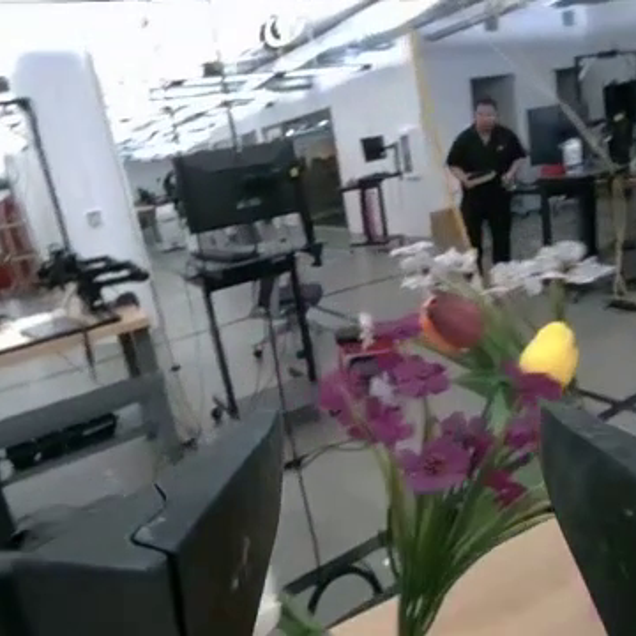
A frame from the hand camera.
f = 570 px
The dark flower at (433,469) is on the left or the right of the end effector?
My answer: right.
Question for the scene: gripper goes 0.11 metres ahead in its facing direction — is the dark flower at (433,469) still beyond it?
yes
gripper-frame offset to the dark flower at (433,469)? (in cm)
Using the gripper's own axes, the move from the fingertips to the dark flower at (433,469) is 3.2 centimetres to the right, 12.3 centimetres down and 16.7 centimetres forward.
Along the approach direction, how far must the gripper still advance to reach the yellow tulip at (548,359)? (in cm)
About 26.4 centimetres, forward only.
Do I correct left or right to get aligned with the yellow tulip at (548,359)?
I'm going with right.
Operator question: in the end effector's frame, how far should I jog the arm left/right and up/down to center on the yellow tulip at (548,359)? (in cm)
Move the gripper 12.2 centimetres to the right and 10.1 centimetres down.
